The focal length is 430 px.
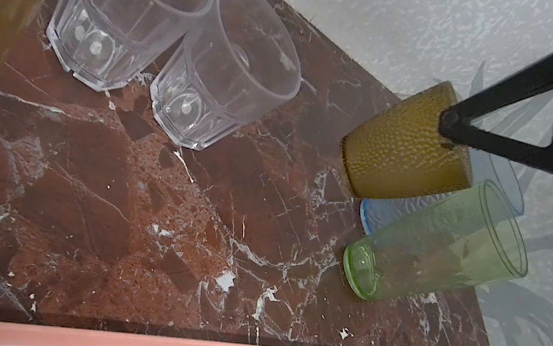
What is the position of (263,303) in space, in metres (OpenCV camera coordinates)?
(-0.012, 0.102, 0.350)

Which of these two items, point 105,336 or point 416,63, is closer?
point 105,336

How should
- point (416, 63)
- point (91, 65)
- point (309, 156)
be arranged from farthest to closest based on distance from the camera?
point (416, 63) → point (309, 156) → point (91, 65)

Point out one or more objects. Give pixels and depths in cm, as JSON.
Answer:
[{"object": "dimpled amber tumbler", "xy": [397, 152], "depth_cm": 33.8}]

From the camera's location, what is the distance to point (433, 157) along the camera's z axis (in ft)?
1.07

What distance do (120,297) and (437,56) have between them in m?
0.69

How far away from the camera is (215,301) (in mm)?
309

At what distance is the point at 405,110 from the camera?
0.34m

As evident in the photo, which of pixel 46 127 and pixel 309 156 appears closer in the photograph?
pixel 46 127

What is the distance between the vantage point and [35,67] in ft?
0.88

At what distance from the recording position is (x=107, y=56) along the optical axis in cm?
27.4

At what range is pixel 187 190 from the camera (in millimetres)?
332

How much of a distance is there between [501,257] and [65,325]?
34.4cm

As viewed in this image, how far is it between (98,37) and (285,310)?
0.24 meters

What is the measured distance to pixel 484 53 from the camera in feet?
2.67

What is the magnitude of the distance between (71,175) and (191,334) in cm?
12.8

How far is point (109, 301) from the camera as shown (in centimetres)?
24.1

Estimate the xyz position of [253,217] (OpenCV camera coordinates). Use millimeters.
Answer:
(-22, 38, 383)
